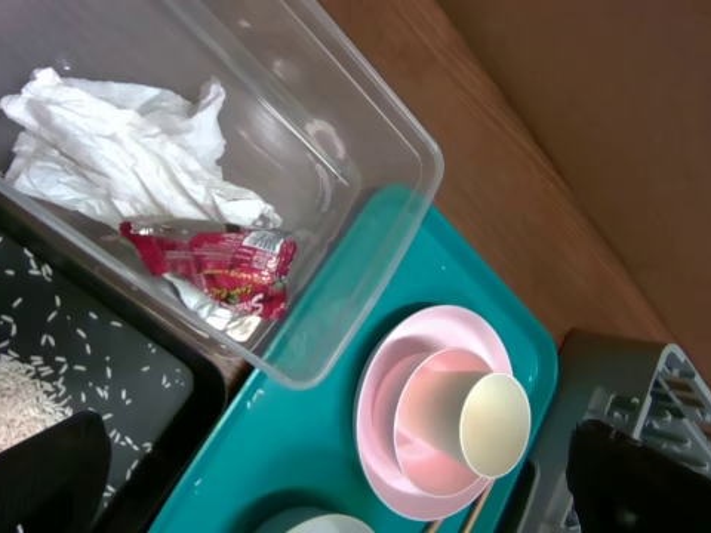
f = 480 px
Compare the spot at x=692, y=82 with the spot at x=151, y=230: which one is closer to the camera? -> Pretty sure it's the spot at x=151, y=230.
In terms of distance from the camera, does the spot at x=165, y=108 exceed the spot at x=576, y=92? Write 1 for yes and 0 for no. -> 0
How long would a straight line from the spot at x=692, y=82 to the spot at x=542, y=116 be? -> 139 mm or so.
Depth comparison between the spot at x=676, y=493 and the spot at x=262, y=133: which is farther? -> It's the spot at x=262, y=133.
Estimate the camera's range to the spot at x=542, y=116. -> Somewhere near 523 mm.
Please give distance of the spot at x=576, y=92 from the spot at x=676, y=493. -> That's roughly 491 mm.
